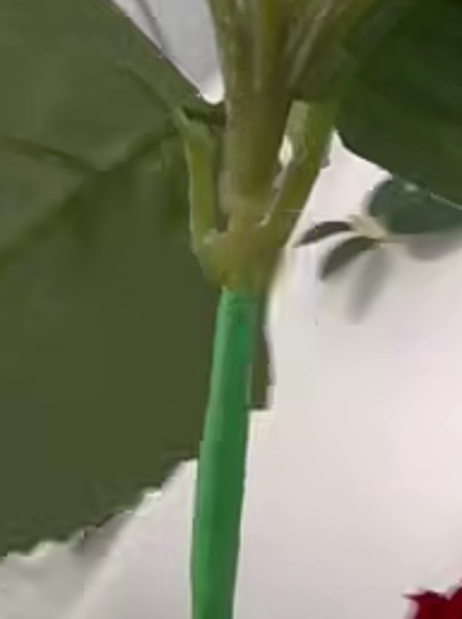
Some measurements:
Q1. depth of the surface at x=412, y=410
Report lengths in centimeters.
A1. 56.4 centimeters

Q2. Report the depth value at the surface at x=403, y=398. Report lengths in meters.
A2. 0.575 meters

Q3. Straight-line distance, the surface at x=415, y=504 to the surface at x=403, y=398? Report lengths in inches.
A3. 3.0 inches

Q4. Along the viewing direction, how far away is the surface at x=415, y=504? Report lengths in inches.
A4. 20.5 inches

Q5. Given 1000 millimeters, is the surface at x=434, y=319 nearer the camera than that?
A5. yes

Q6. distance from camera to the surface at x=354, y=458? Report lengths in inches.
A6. 22.9 inches

